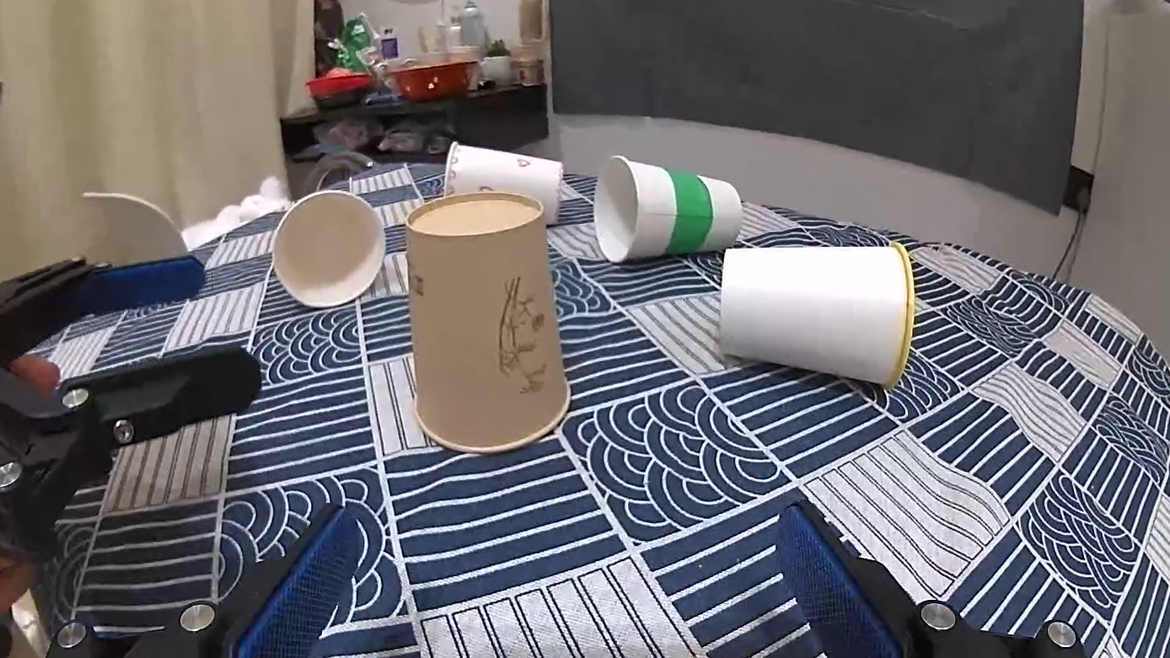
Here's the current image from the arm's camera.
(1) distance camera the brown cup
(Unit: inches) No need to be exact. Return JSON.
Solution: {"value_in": 7}
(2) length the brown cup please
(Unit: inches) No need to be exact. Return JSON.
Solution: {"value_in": 4}
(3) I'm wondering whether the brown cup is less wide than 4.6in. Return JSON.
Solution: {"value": true}
